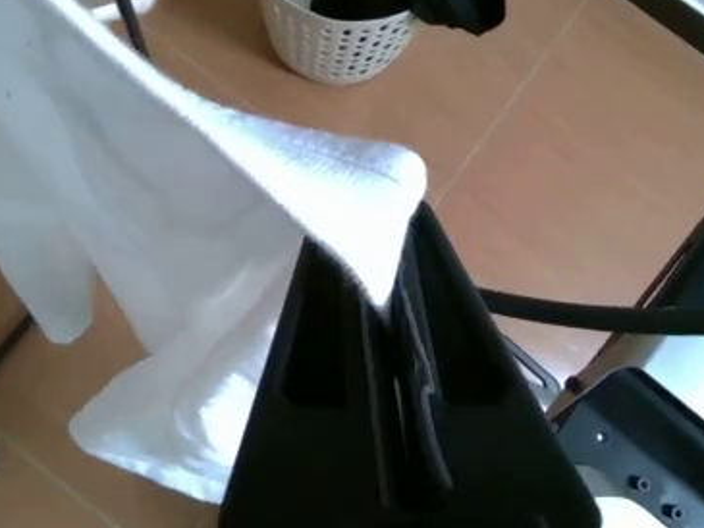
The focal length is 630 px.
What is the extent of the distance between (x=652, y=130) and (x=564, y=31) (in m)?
0.31

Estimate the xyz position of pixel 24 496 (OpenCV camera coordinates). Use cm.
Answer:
(-61.8, 43.8, 117.0)

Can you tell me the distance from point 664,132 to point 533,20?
0.41 meters

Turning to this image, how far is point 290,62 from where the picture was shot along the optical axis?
1.35 meters

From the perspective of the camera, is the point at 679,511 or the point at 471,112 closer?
the point at 679,511

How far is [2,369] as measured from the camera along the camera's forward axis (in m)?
1.20

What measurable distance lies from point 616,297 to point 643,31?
673mm

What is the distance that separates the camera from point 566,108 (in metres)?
1.48

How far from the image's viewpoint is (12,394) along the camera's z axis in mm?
1197

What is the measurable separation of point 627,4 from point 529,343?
2.922 feet

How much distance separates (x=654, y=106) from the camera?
4.957 ft

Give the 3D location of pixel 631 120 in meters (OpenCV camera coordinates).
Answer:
(0.655, -0.339, 1.496)

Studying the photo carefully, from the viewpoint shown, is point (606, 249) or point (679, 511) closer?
point (679, 511)

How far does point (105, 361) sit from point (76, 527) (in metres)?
0.31

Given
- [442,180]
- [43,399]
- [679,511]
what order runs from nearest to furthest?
[679,511] → [43,399] → [442,180]

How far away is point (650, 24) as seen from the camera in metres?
1.56

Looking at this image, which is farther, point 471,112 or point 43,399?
point 471,112

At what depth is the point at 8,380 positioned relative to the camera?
1.20 meters

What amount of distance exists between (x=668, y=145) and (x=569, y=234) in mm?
341

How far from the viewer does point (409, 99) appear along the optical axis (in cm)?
142.7

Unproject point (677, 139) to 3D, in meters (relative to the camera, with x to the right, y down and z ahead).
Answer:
(0.764, -0.294, 1.501)

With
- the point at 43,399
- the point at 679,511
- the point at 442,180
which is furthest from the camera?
the point at 442,180

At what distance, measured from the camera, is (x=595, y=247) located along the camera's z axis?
1421mm
